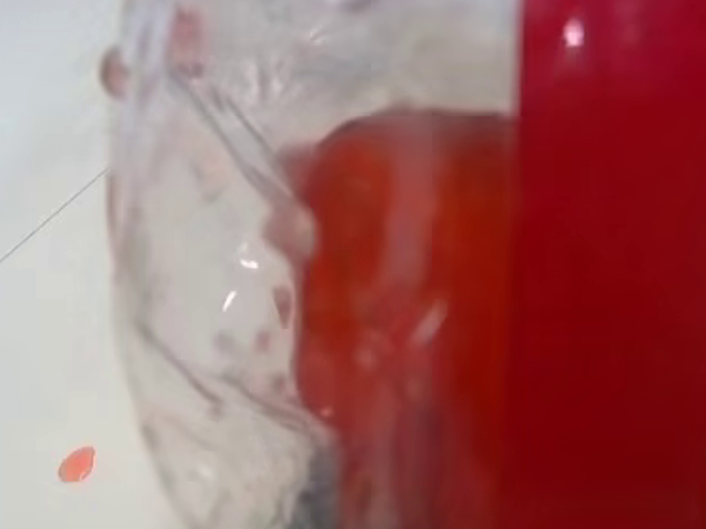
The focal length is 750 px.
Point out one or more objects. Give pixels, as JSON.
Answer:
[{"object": "red label band", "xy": [701, 158]}, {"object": "drink", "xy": [585, 442]}]

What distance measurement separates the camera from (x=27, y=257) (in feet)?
0.868

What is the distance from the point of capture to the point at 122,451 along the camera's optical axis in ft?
0.620

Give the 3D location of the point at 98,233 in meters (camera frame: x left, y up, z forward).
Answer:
(0.086, 0.010, 0.266)

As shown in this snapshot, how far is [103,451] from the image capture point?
190 millimetres

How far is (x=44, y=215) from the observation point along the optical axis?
0.283 metres

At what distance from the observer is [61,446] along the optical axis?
0.195 metres

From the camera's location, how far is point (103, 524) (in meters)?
0.173

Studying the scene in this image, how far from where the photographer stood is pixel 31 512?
18.0 centimetres

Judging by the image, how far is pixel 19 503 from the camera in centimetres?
18.3
